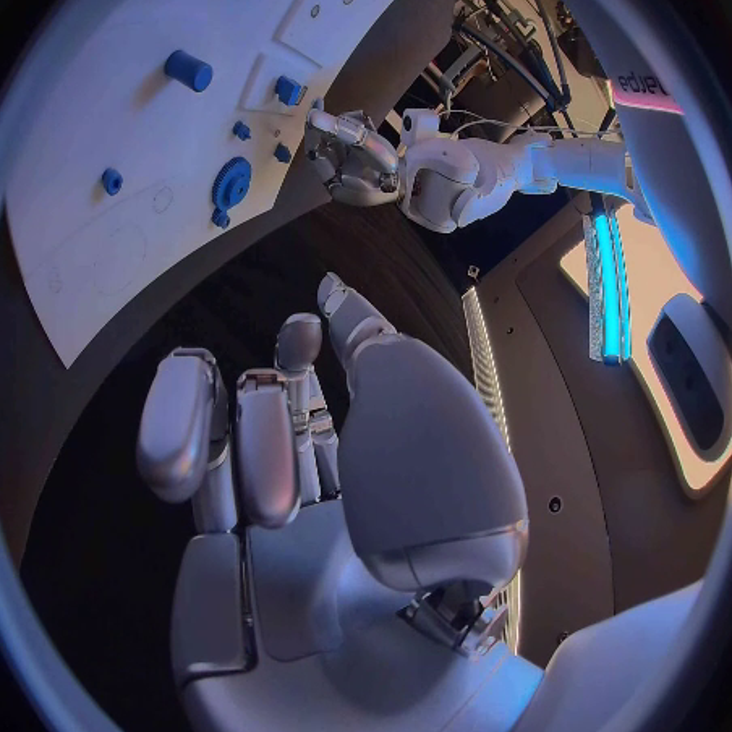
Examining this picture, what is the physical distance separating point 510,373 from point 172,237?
2.161 m

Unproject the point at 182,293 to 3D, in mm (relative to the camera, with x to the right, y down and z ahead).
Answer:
(-289, -93, 263)

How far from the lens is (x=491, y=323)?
2.171 m

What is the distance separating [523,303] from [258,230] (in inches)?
96.55

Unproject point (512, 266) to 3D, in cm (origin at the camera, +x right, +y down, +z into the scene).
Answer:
(185.1, -100.7, 230.0)

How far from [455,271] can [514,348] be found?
1515mm

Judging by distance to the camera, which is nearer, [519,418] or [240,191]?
[240,191]

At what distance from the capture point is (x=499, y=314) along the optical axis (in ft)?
6.994

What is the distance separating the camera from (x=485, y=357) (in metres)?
2.025

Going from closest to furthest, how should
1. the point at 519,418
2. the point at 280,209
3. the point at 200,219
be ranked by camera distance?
the point at 200,219 → the point at 280,209 → the point at 519,418

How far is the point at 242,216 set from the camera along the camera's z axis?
0.286 meters

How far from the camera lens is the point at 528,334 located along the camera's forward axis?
1725 mm

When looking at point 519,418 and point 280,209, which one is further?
point 519,418

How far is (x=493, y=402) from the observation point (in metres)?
1.692

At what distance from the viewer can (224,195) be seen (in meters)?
0.199

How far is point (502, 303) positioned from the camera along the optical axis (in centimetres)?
216.1

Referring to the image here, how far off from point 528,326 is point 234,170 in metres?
2.336

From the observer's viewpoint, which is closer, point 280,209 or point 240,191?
point 240,191

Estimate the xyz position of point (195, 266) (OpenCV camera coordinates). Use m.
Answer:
(-0.259, -0.124, 0.257)

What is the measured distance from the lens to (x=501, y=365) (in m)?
1.831

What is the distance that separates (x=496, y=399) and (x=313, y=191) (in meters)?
1.833

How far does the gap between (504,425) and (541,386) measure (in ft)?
1.316

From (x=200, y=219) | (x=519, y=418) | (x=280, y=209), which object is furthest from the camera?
(x=519, y=418)
